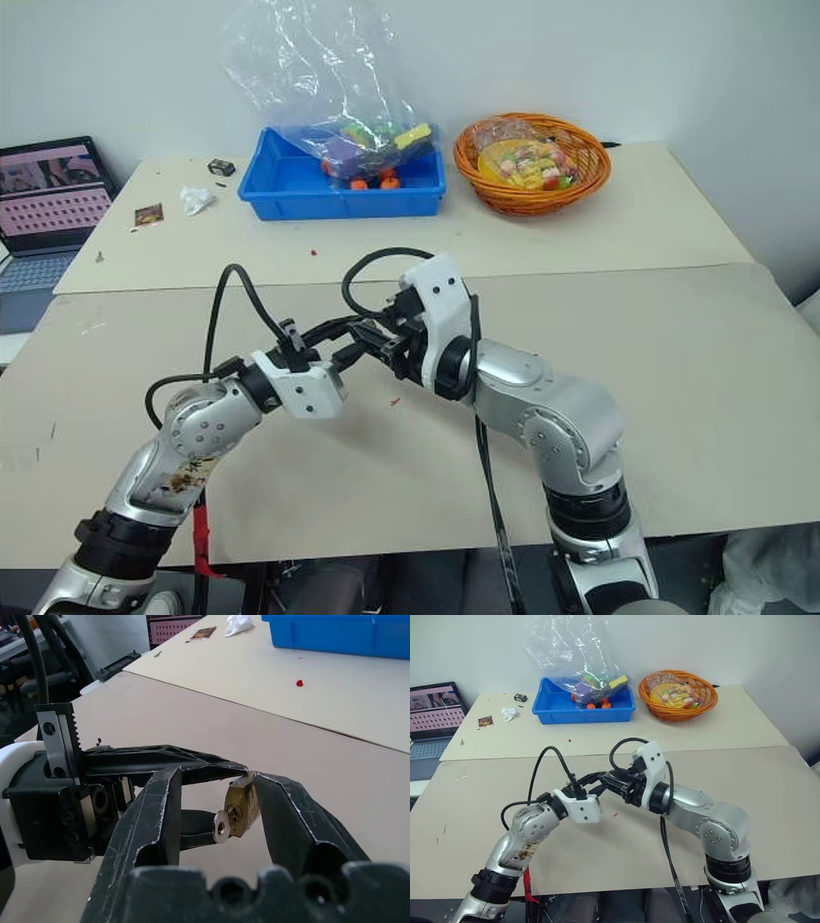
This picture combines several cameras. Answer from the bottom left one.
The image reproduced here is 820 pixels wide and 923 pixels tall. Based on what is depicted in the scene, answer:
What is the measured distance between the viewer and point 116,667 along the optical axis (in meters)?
0.968

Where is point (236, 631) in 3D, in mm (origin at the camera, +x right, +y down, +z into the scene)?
(71, -293, 543)

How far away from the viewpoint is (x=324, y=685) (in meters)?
0.340

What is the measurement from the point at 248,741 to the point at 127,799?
0.192 m

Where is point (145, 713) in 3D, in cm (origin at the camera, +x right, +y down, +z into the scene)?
(-9.7, -9.2, 42.9)

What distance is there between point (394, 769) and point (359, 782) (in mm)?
33

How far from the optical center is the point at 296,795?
76mm

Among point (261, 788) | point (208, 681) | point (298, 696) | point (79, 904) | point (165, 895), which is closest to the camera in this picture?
point (165, 895)

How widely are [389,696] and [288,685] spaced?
122 millimetres

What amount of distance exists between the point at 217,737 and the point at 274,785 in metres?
0.249

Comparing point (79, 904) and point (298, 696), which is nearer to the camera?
point (79, 904)

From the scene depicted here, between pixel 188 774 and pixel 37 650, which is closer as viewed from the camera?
pixel 188 774

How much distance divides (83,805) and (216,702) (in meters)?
0.303

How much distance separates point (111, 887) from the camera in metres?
0.061

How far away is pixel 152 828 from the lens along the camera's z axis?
6.4 centimetres

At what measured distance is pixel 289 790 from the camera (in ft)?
0.257

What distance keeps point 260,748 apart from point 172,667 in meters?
0.323

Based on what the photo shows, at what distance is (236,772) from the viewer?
13.0 centimetres

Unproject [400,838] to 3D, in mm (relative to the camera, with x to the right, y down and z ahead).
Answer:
(148, 53, 190)

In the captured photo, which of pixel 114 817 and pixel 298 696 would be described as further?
pixel 298 696

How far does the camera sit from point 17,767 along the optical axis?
0.130 meters

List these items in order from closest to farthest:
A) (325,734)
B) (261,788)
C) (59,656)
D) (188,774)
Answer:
(261,788) < (188,774) < (325,734) < (59,656)

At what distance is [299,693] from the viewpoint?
0.345 metres
